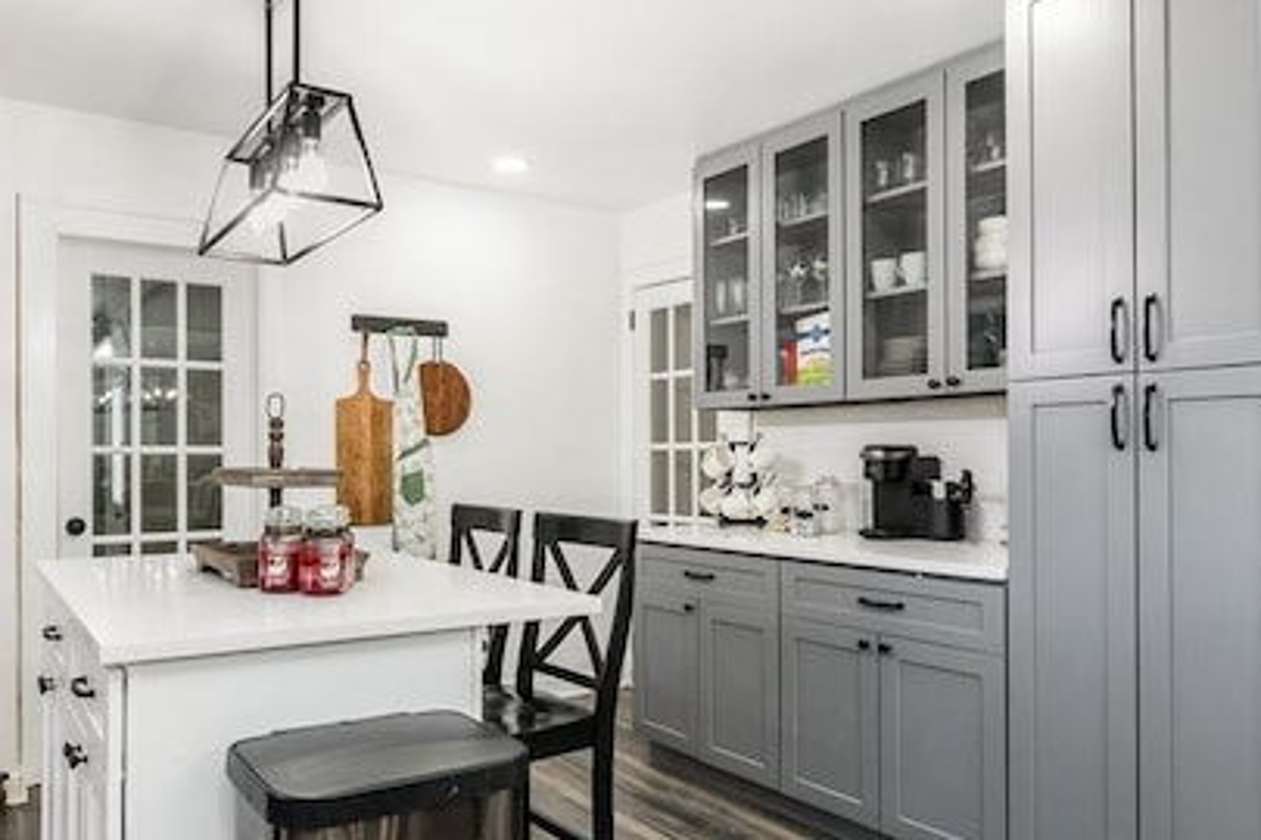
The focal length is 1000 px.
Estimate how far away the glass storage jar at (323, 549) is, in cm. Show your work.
Edge pixels: (327, 504), (327, 595)
True size ≈ 19.0 cm
Size in pixels = 595 − 504 = 91 px
Depth = focal length × true size ÷ size in pixels = 1000 × 19.0 ÷ 91 = 208.8 cm
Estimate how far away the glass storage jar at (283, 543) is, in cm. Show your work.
Edge pixels: (283, 504), (274, 593)
True size ≈ 18.7 cm
Size in pixels = √((283 − 274)² + (593 − 504)²) = 89 px
Depth = focal length × true size ÷ size in pixels = 1000 × 18.7 ÷ 89 = 210.1 cm
